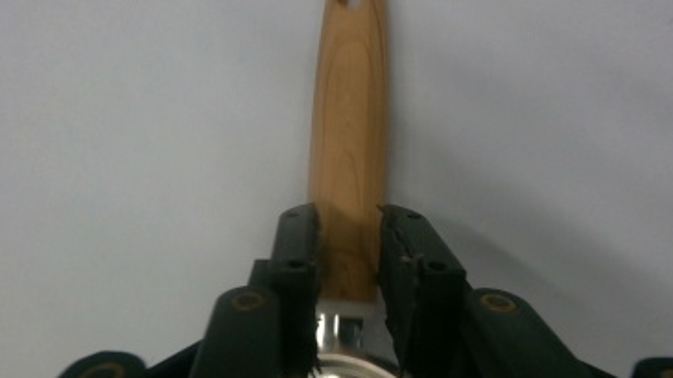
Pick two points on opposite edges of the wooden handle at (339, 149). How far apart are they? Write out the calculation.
True size ≈ 1.9 cm
Endpoints: (313, 148), (386, 152)
Apparent size = √((386 − 313)² + (152 − 148)²) = 73 px
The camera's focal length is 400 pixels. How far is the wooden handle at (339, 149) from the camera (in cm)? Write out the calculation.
Distance from the camera = focal length × true size / apparent size = 400 × 1.9 / 73 = 10.4 cm
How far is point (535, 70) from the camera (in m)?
0.127
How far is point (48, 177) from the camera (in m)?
0.149
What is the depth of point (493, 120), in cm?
12.8
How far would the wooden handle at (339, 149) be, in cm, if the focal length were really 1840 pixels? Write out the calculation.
Distance from the camera = focal length × true size / apparent size = 1840 × 1.9 / 73 = 47.9 cm
